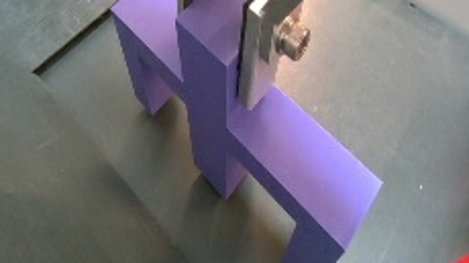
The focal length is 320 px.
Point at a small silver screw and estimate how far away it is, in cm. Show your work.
Pixel: (292, 39)
Edge pixels: (278, 30), (305, 48)
Size in pixels = √((305 - 278)² + (48 - 30)²) = 32 px
True size ≈ 1.2 cm
Depth = focal length × true size / size in pixels = 320 × 1.2 / 32 = 12.0 cm
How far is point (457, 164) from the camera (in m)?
0.221
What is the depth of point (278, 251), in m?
0.199
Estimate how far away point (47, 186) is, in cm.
16.8
